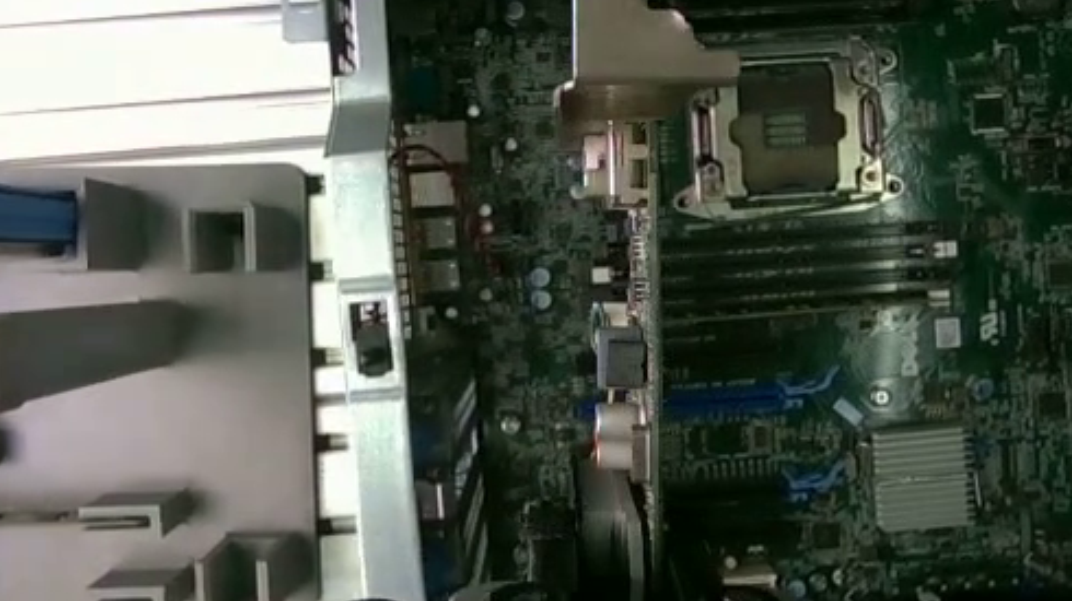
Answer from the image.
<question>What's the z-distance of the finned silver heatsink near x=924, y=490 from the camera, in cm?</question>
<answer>~38 centimetres</answer>
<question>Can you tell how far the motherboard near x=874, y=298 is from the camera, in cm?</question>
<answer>~38 centimetres</answer>
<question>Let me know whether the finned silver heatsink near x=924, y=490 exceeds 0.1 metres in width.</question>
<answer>no</answer>
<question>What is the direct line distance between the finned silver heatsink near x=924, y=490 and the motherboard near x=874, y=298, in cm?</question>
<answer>~9 centimetres</answer>
